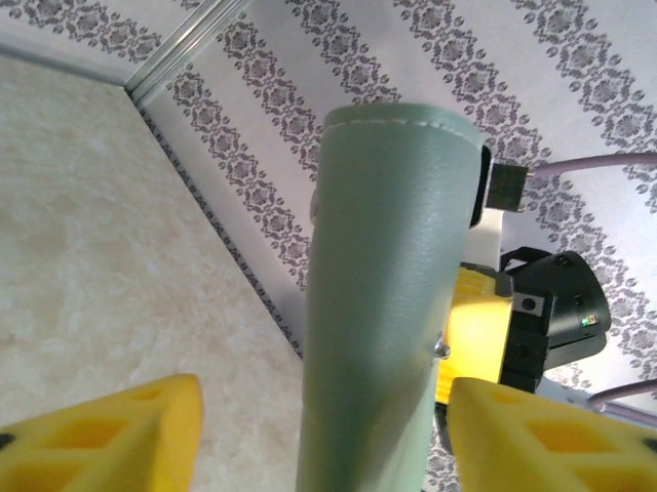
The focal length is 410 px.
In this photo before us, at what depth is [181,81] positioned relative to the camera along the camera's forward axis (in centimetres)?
74.8

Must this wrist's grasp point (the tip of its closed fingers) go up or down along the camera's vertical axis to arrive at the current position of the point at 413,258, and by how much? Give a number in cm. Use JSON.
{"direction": "up", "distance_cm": 3.2}

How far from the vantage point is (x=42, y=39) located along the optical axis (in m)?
0.553

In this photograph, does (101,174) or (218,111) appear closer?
(101,174)

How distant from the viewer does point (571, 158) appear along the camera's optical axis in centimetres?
60.0

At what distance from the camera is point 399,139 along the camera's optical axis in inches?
3.25

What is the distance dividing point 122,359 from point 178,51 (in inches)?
22.18

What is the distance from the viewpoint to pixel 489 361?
5.35 inches

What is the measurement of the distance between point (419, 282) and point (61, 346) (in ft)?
1.270

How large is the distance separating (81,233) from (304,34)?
47.5cm

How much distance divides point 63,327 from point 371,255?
0.392m

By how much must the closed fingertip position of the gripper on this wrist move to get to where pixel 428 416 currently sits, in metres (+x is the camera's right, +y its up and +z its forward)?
(0.027, -0.009, 0.009)

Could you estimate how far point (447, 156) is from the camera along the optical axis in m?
0.085

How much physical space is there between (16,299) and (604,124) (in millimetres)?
753

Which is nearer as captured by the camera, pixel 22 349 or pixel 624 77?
pixel 22 349

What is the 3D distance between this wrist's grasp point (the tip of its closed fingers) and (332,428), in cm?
0.8

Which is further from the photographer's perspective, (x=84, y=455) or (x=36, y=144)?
(x=36, y=144)

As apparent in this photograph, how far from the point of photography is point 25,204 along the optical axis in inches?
16.28

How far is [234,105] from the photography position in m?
0.730

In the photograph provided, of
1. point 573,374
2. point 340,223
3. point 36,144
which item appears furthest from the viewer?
point 573,374

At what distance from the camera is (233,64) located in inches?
28.20

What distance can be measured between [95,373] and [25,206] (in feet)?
0.622

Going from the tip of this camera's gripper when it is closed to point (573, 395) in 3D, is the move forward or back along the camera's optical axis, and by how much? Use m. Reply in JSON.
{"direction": "forward", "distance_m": 0.226}

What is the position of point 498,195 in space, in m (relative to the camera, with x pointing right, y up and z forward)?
(0.087, 0.027, 0.197)

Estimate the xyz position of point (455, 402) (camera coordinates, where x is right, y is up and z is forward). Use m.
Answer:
(0.030, -0.034, 0.089)

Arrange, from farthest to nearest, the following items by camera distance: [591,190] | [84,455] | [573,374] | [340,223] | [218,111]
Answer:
[218,111], [573,374], [591,190], [340,223], [84,455]

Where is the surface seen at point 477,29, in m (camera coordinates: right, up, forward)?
(0.236, 0.333, 0.603)
